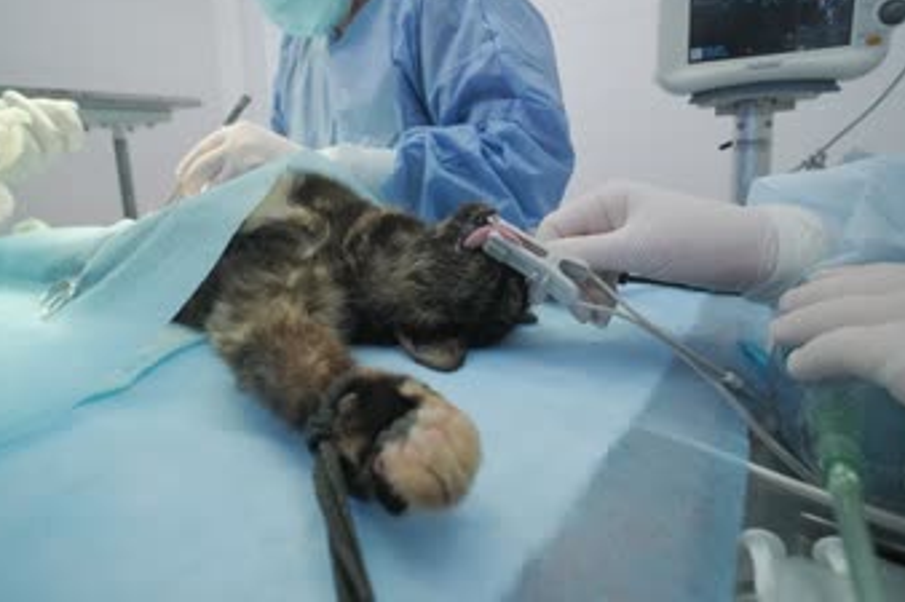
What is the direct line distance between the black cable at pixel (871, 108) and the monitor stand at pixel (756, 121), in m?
Somewhere around 0.206 m.
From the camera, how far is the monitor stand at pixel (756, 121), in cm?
Estimated at 78.7 cm.
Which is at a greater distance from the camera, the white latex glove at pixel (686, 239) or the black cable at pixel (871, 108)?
The black cable, by depth.
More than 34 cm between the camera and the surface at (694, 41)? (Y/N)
Y
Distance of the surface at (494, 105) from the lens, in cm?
Maybe 63.6 cm.
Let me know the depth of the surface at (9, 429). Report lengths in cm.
Estimated at 31.5 cm.
